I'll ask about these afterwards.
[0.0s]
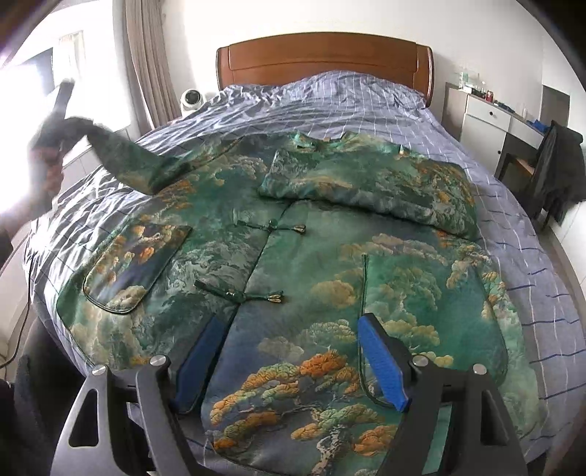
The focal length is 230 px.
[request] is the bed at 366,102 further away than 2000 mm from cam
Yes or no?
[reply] No.
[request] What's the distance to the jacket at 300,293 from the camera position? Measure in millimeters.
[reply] About 179 mm.
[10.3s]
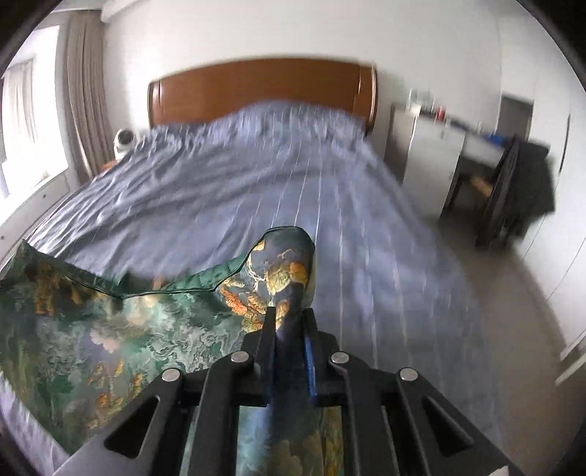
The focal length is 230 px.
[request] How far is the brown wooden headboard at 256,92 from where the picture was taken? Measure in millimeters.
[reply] About 1417 mm.
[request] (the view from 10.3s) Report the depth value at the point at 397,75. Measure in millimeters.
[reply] About 1324 mm.
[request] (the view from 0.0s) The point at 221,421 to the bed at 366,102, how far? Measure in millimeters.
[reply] About 1514 mm.
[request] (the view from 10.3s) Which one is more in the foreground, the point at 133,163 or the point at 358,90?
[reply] The point at 133,163.
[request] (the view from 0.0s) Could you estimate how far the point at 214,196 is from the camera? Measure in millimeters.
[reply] About 317 mm.
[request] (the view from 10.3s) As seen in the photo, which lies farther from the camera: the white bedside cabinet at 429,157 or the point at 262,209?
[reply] The white bedside cabinet at 429,157.
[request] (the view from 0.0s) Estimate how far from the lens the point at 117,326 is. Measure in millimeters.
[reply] About 166 mm.
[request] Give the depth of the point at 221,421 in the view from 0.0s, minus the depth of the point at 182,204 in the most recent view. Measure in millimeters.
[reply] -481 mm.
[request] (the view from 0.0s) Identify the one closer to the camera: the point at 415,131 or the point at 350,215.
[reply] The point at 350,215.
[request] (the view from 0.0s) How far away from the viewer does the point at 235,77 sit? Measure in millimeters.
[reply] About 1621 mm.
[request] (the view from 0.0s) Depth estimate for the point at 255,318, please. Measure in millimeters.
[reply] About 165 mm.
